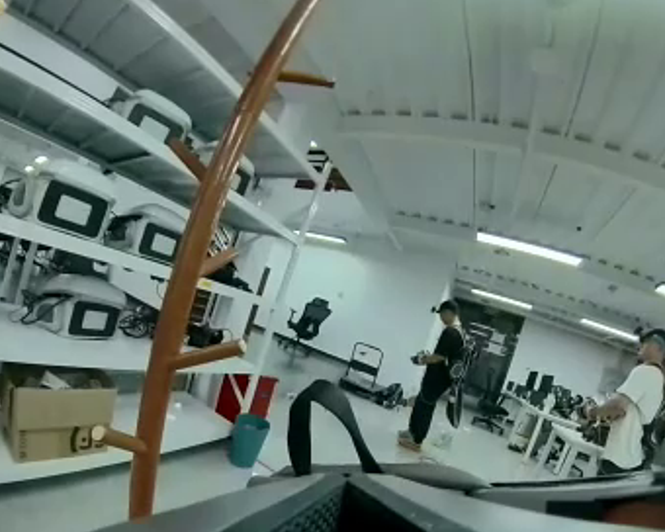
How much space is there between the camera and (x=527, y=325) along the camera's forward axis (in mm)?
4658

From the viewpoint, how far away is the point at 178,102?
1.411m

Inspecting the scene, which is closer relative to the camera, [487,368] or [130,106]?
[130,106]

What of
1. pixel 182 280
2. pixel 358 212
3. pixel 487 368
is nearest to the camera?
pixel 182 280

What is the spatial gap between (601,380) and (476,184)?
14.104 feet

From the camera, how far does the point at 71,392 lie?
79.3 cm

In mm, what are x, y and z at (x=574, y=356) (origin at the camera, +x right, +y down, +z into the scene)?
(4286, 1399, 4159)

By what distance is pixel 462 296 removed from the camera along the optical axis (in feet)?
16.850

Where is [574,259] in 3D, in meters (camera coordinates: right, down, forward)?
(2.527, -0.187, 2.641)

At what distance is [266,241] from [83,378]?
1456 millimetres

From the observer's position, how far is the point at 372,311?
199.75 inches

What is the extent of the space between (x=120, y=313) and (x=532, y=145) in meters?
2.697

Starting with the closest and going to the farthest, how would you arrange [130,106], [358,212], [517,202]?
[130,106], [517,202], [358,212]

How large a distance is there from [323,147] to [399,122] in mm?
767

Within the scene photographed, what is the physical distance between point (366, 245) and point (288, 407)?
3.473 metres

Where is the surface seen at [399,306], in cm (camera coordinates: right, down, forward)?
(115.2, 66.2, 492.3)

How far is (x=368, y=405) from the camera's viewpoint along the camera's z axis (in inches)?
148.34

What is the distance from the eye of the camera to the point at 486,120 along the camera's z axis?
7.086 feet

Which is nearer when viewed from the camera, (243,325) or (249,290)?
(249,290)

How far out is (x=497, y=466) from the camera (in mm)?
2588

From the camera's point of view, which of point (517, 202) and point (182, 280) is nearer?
point (182, 280)

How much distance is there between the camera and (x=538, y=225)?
3.161 m

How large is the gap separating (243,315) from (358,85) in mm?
2073
